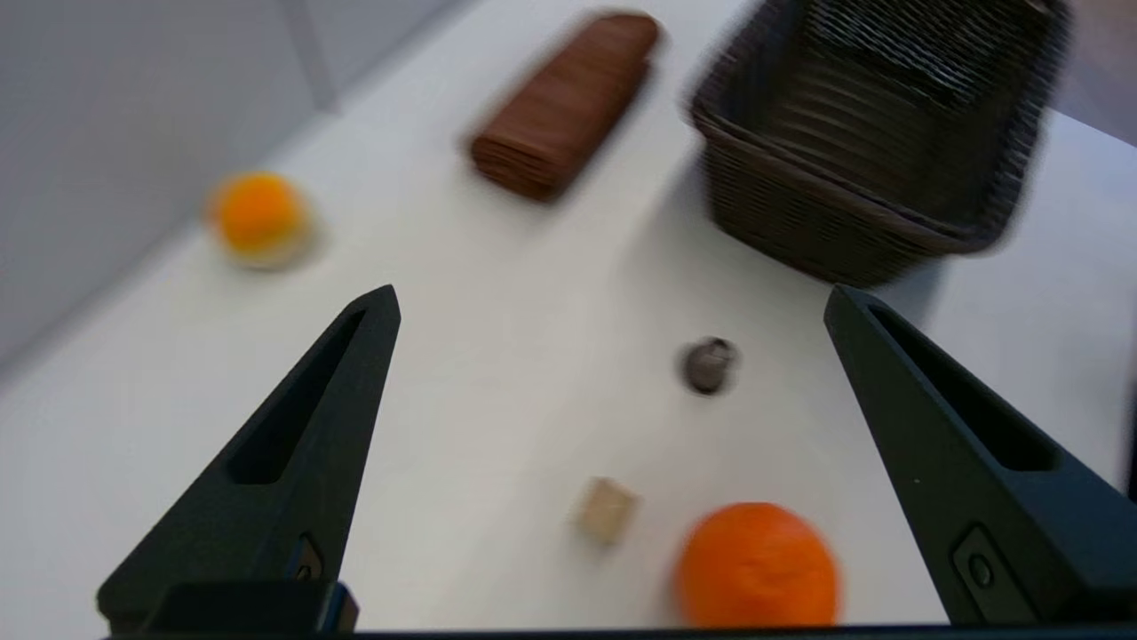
The depth of the small wooden block @ <609, 500> is thirty centimetres.
Measured across, the small wooden block @ <609, 500> comes to three centimetres.
In the real scene, the small wooden block @ <609, 500> and the orange @ <756, 572> are separated by eight centimetres, point to point.
